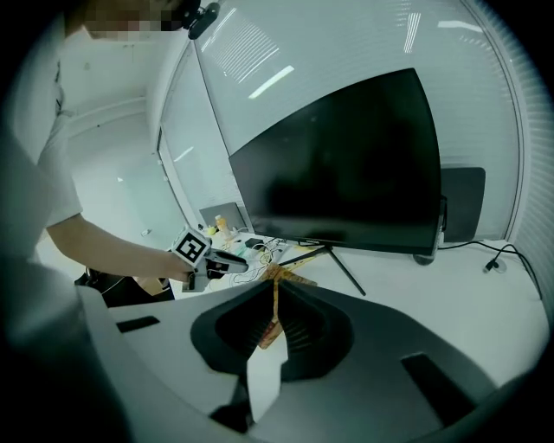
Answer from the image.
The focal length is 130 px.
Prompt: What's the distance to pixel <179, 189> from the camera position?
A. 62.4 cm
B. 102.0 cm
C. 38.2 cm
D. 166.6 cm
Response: D

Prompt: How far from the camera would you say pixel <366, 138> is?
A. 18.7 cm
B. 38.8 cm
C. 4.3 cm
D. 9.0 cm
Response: A

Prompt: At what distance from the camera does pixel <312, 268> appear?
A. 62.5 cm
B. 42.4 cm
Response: B

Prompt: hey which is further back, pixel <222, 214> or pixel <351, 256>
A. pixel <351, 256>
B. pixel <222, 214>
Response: B

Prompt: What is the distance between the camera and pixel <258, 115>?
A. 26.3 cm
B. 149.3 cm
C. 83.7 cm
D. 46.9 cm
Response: D

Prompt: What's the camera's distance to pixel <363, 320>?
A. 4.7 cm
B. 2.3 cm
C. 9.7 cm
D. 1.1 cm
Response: A

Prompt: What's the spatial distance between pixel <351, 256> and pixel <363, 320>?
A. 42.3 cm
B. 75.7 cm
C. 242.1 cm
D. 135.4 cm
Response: A

